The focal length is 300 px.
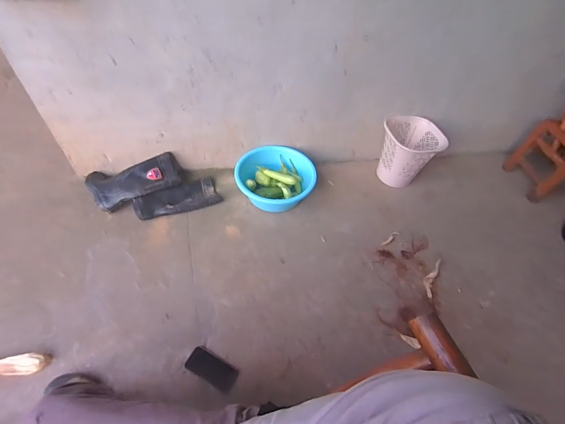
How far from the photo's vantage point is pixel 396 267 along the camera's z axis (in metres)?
1.273

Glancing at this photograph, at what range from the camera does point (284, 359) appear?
1.015 m

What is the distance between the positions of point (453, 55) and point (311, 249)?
1.005 metres

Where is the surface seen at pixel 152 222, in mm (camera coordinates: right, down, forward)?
(-552, 45, 1287)

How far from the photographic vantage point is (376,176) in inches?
62.29

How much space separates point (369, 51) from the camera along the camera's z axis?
1.227 metres

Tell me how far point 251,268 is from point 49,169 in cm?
111.7

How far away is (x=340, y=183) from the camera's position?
1.601m

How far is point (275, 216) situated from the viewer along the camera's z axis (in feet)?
4.398

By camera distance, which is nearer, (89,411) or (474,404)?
(474,404)

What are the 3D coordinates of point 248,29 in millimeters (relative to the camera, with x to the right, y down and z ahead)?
(-120, -636, 1055)

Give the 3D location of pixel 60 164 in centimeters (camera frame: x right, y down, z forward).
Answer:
(-108.0, -22.9, 146.9)

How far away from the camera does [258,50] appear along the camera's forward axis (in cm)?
112.0

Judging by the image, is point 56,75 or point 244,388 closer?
point 244,388

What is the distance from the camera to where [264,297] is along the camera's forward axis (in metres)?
1.125

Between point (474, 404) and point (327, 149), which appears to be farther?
point (327, 149)

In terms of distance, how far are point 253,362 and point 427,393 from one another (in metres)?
0.884

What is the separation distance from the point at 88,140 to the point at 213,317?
89.2 centimetres

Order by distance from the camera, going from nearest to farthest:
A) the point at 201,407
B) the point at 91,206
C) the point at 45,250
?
1. the point at 201,407
2. the point at 45,250
3. the point at 91,206

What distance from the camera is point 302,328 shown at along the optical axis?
3.532 feet

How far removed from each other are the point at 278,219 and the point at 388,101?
742mm

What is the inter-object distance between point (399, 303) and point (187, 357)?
793 millimetres

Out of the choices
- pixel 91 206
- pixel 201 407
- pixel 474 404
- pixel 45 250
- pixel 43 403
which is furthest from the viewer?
pixel 91 206
